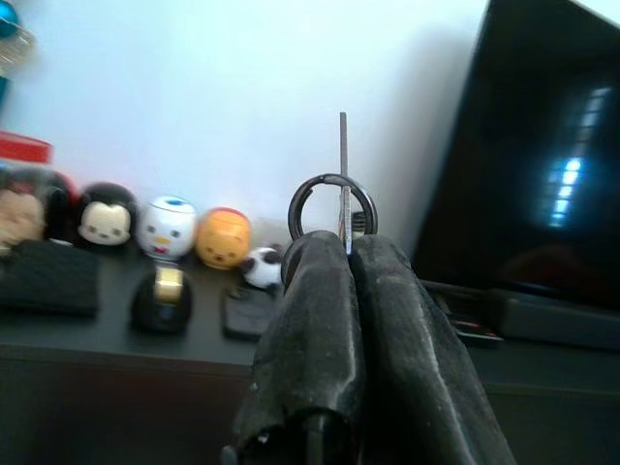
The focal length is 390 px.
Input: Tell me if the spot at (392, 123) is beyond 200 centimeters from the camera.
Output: Nope
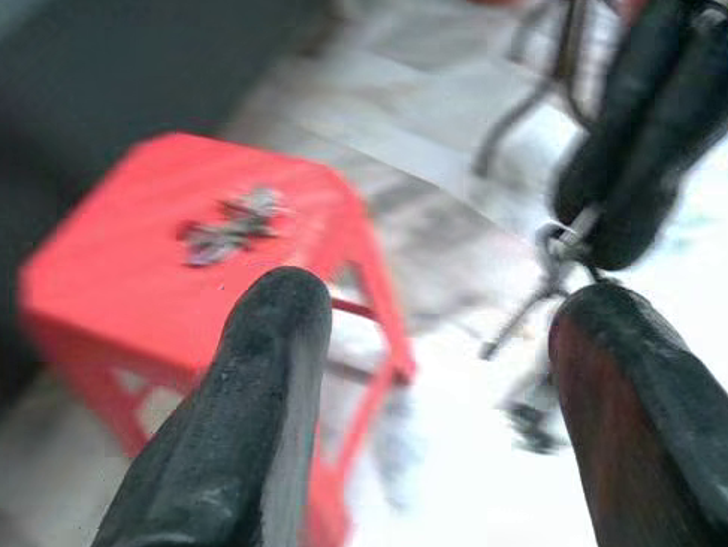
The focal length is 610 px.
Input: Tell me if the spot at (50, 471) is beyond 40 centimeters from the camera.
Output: Yep
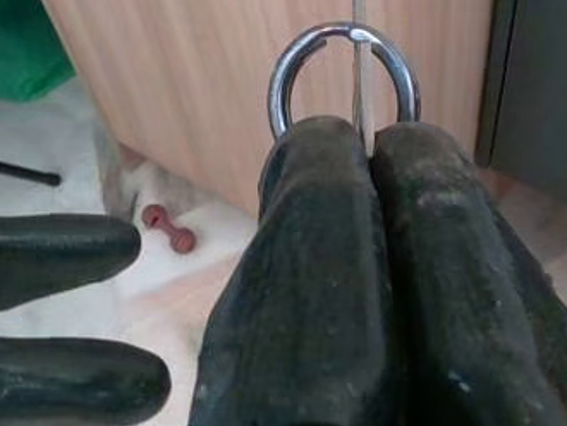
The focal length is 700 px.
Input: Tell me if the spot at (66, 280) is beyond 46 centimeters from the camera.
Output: Nope
